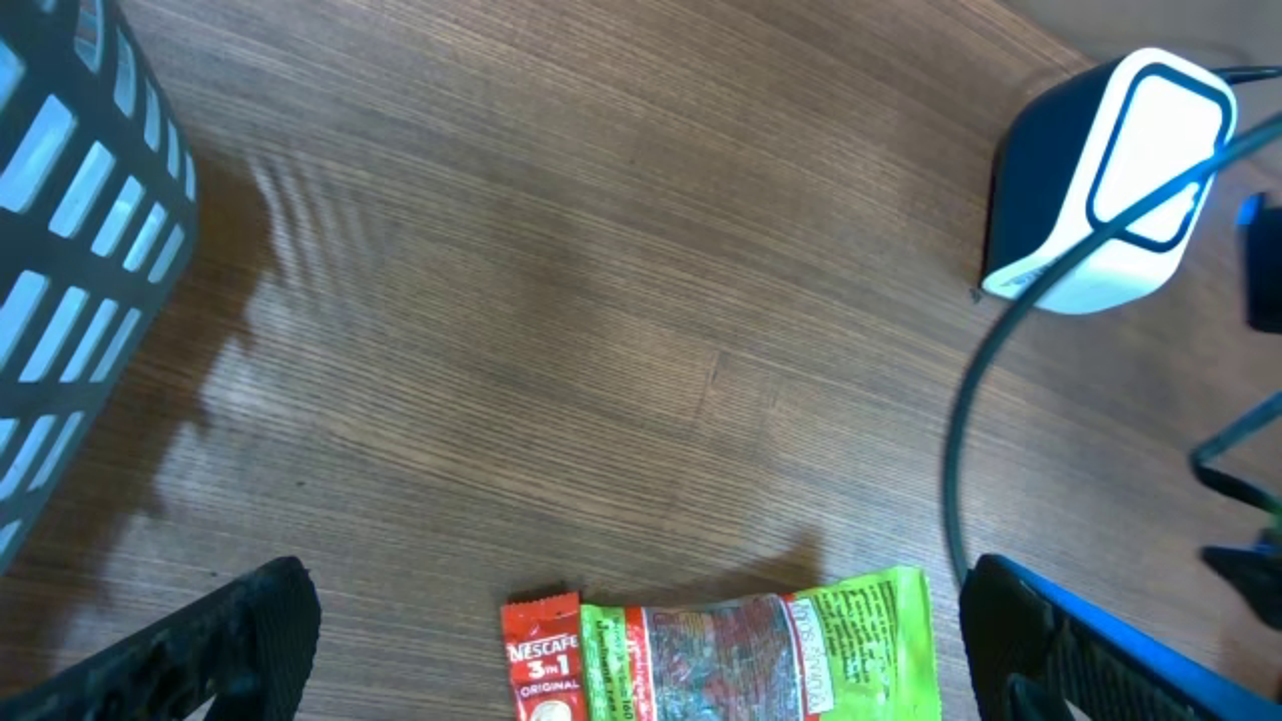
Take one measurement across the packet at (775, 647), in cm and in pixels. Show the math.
True size: about 16.5 cm
Edge pixels: (577, 654), (932, 643)
Size in pixels = sqrt((932 - 577)^2 + (654 - 643)^2) = 355 px
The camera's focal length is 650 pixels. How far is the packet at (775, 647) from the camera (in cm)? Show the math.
Depth = focal length * true size / size in pixels = 650 * 16.5 / 355 = 30.2 cm
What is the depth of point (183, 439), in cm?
25.8
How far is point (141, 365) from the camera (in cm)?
25.6
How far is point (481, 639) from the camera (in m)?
0.283
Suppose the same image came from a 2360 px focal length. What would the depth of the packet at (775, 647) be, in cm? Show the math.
Depth = focal length * true size / size in pixels = 2360 * 16.5 / 355 = 109.7 cm
